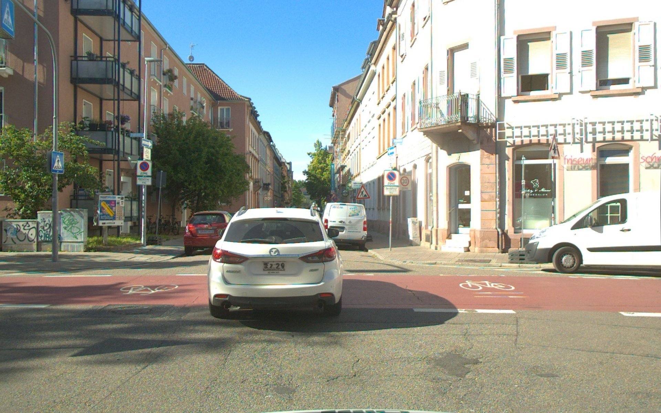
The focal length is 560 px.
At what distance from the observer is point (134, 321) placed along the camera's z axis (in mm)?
7376

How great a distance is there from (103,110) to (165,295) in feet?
66.2

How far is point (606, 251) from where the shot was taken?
43.1ft

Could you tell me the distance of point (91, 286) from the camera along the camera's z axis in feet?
35.1

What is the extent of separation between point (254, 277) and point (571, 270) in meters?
9.57

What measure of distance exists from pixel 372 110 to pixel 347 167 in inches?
970

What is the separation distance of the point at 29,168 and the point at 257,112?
176 feet

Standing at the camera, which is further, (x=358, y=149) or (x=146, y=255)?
(x=358, y=149)

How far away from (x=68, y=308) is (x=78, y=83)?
17971 mm

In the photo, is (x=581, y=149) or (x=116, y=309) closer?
(x=116, y=309)

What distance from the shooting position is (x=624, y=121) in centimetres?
1772

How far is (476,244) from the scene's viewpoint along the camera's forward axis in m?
19.4

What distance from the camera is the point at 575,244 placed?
13.7 metres

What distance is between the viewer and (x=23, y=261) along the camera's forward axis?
53.4ft

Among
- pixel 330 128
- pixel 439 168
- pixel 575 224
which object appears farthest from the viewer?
pixel 330 128

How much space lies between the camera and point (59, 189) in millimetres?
20260

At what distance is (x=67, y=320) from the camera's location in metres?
7.36

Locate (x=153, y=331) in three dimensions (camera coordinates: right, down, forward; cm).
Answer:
(-224, 151, 683)

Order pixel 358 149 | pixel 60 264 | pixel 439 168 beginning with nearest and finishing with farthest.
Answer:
1. pixel 60 264
2. pixel 439 168
3. pixel 358 149

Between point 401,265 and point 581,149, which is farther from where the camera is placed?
point 581,149

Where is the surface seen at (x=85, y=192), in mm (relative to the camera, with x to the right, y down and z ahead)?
(-10777, -435, 23889)

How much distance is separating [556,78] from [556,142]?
6.57ft

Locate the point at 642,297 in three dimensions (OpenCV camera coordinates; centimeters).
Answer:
(518, 152, 940)
